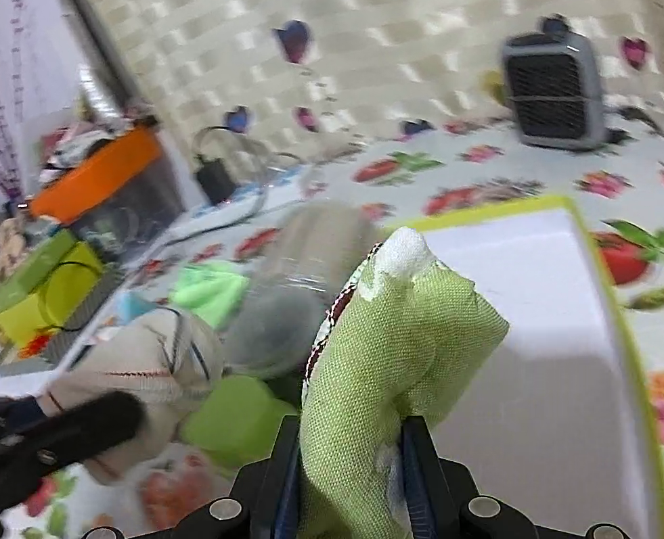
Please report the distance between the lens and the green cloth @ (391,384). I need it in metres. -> roughly 0.104 m
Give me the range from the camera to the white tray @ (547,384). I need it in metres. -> roughly 0.198 m
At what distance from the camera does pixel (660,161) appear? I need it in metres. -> roughly 0.319 m
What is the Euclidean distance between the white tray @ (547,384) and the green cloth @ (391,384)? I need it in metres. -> roughly 0.142 m
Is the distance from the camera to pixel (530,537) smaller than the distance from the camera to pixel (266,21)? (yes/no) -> yes
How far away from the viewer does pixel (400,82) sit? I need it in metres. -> roughly 0.555 m
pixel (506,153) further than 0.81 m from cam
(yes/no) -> no
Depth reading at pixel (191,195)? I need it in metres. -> roughly 0.826 m
